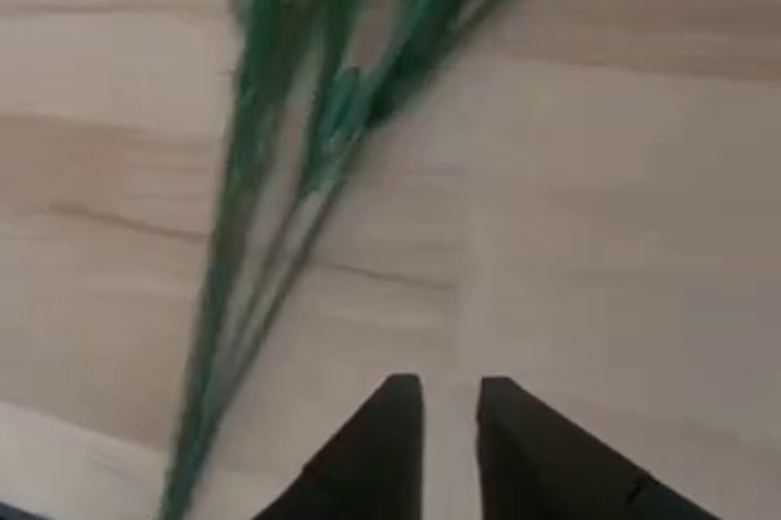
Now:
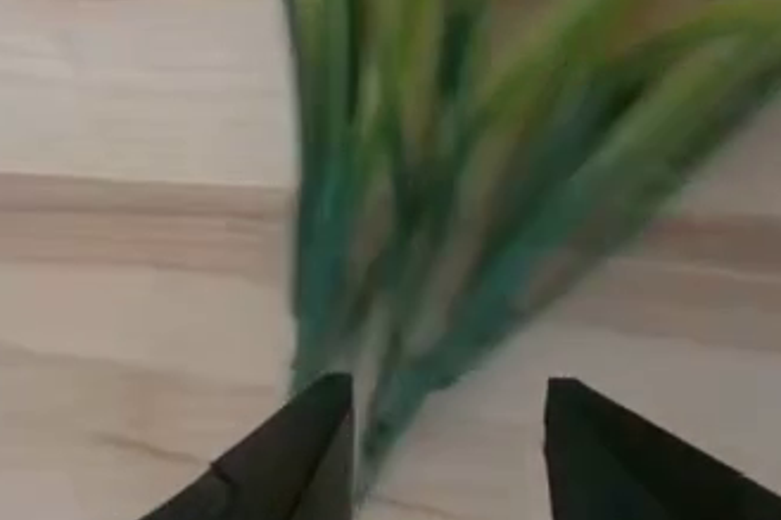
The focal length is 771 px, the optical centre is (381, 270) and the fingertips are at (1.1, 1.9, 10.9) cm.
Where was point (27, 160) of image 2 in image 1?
out of view
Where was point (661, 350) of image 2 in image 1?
[593, 75]
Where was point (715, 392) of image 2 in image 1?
[645, 122]
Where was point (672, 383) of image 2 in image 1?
[604, 112]
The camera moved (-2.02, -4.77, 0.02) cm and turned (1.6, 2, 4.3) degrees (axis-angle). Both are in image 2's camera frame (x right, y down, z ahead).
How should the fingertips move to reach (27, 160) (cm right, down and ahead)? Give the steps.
In image 1: out of view, so can't triangulate
Depth by eye ≈ 17.0 cm
Right of the camera = (x - centre x) · depth / focal length = (27 - 381) · 17.0 / 771 = -7.8 cm
Down from the camera = (y - centre y) · depth / focal length = (160 - 270) · 17.0 / 771 = -2.4 cm
From the fingertips = (right, down, depth) - fingertips = (-7.8, -2.4, 17.0) - (1.1, 1.9, 10.9) = (-8.9, -4.3, 6.1) cm
If I closed now, would that point be between the fingertips? no
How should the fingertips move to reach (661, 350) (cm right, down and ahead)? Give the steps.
In image 1: (593, 75)
Lens distortion: small
Corrected for the turn = (593, 75) rotated by (-1.6, -2, -4.3) degrees = (549, 85)
Disparity in y = 85 - 350 = -265 px
Pixels from centre = 85 - 270 = -185 px
Depth = (focal length · move down - pixels from centre · move ahead) / disparity = (771 · (-4.77) - (-185) · 0.02) / (-265) = (-3677.67 - (-3.7)) / (-265) = -3673.97 / (-265) = 13.9 cm
Right of the camera = (x - centre x) · depth / focal length = (661 - 381) · 13.9 / 771 = 5.0 cm
Down from the camera = (y - centre y) · depth / focal length = (350 - 270) · 13.9 / 771 = 1.4 cm
From the fingertips = (right, down, depth) - fingertips = (5.0, 1.4, 13.9) - (1.1, 1.9, 10.9) = (3.9, -0.5, 3.0) cm
If I closed now, would that point be between the fingertips? no
